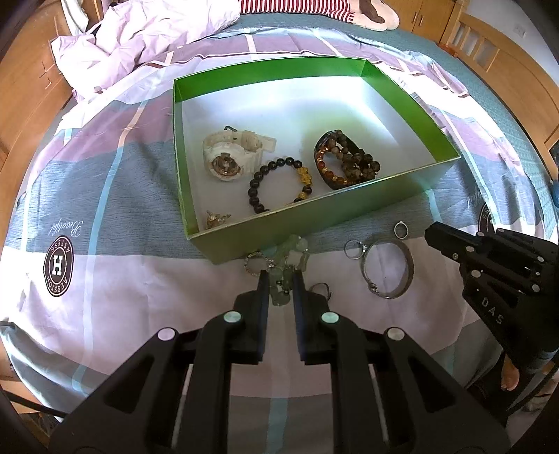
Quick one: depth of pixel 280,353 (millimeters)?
I'd say 154 millimeters.

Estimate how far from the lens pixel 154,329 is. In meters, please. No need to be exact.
Around 0.15 meters.

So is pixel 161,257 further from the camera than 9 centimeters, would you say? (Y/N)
Y

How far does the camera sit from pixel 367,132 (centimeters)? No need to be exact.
26 centimeters.

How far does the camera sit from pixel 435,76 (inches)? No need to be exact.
16 inches, roughly.

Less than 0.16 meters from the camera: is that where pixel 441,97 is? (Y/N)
N

